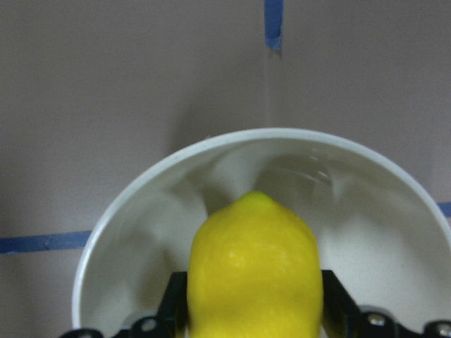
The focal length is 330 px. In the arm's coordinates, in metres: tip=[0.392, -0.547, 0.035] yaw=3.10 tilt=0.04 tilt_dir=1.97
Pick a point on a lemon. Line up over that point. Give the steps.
Lemon: pixel (256, 282)
Going straight down, the gripper lands at: (251, 286)
Gap right in the image: about -0.001 m
Gap up in the image: about 0.019 m
Image right, in the arm's axes = (cos(yaw), sin(yaw)) = (cos(3.10), sin(3.10)) = (-0.999, 0.042)
Image up, in the arm's axes = (-sin(yaw), cos(yaw)) = (-0.042, -0.999)
Move = gap right * image right + gap up * image up = -0.001 * (-0.999, 0.042) + 0.019 * (-0.042, -0.999) = (0.000, -0.019) m
Goal = tip + move = (0.392, -0.547) + (0.000, -0.019) = (0.392, -0.566) m
Distance to move = sqrt(0.000^2 + (-0.019)^2) = 0.019 m
Lined up before the move (within 0.02 m)? 0.019 < 0.02, so yes
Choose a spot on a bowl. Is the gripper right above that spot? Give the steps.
Bowl: pixel (382, 232)
Going straight down, the gripper lands at: (251, 286)
Gap right in the image: about 0.081 m
Gap up in the image: about 0.013 m
Image right, in the arm's axes = (cos(yaw), sin(yaw)) = (cos(3.10), sin(3.10)) = (-0.999, 0.042)
Image up, in the arm's axes = (-sin(yaw), cos(yaw)) = (-0.042, -0.999)
Move = gap right * image right + gap up * image up = 0.081 * (-0.999, 0.042) + 0.013 * (-0.042, -0.999) = (-0.081, -0.010) m
Goal = tip + move = (0.392, -0.547) + (-0.081, -0.010) = (0.311, -0.557) m
Distance to move = sqrt((-0.081)^2 + (-0.010)^2) = 0.082 m
Lined up (within 0.02 m)? 0.082 >= 0.02, so no
